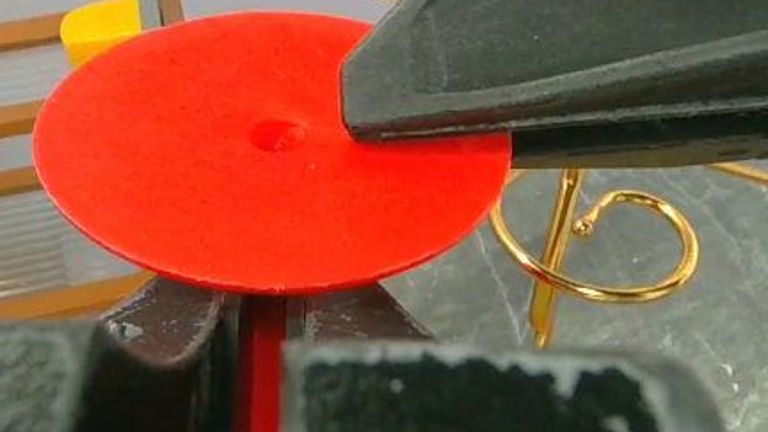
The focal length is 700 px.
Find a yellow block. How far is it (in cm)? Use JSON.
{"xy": [93, 27], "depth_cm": 36.0}
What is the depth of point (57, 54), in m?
0.38
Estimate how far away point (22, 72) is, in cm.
36.8
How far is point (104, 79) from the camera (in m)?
0.12
